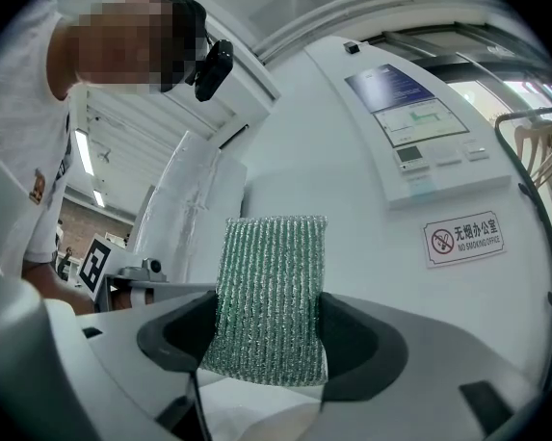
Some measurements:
As far as I can tell, the point at (354, 241) is 0.402m from the camera.
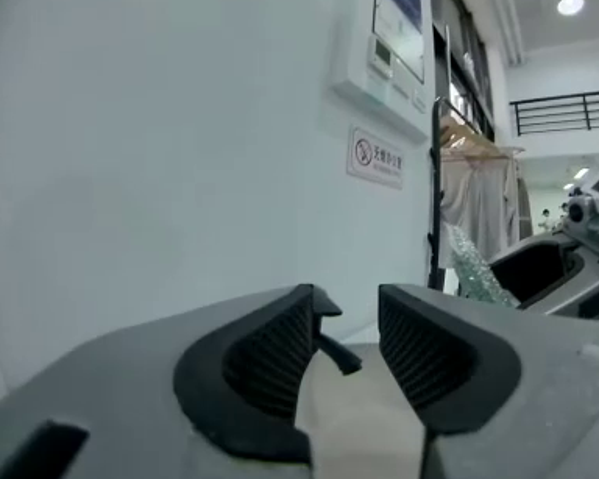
As far as I can tell, the point at (177, 81) is 0.259m from the camera.
